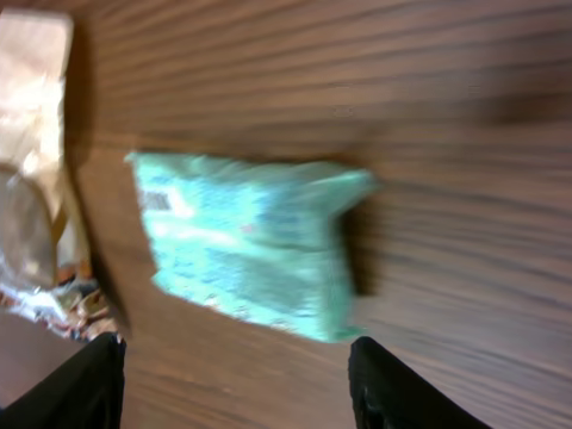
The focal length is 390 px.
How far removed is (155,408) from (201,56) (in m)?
0.268

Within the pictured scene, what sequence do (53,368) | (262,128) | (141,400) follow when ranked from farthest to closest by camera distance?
(53,368)
(141,400)
(262,128)

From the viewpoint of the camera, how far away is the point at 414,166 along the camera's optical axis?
144 mm

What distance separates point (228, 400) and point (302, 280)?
14.6 centimetres

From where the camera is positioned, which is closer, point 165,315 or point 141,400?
point 165,315

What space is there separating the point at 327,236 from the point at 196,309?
0.124 meters

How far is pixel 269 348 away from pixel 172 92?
0.143 metres

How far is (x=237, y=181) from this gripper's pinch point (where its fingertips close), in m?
0.075

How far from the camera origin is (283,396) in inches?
8.71

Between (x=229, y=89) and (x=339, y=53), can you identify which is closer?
(x=339, y=53)

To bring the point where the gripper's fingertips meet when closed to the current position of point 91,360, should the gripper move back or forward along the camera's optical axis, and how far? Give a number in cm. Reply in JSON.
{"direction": "back", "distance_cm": 2.1}

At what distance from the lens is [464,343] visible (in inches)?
6.30

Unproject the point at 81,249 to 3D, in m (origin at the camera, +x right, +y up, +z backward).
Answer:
(-0.136, -0.023, -0.245)

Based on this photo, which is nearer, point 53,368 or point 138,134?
point 138,134

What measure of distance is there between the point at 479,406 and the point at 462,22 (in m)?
0.147

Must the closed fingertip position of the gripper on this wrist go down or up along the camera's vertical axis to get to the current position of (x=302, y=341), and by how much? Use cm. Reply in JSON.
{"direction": "down", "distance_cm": 3.1}

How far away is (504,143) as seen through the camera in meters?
0.129

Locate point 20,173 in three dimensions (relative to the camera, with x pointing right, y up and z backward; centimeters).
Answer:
(-14.8, 2.3, -20.1)

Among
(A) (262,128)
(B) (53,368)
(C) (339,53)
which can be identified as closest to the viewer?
(C) (339,53)

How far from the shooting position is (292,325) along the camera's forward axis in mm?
157

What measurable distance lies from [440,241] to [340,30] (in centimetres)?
8.5

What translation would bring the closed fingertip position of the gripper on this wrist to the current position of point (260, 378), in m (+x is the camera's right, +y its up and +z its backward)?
(-0.006, -0.061, -0.131)

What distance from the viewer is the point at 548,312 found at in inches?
5.59

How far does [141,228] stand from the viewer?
0.227 metres

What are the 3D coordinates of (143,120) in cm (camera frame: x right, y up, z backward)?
(-7.5, 4.9, -19.5)

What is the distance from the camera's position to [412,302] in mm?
164

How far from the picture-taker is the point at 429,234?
0.494 feet
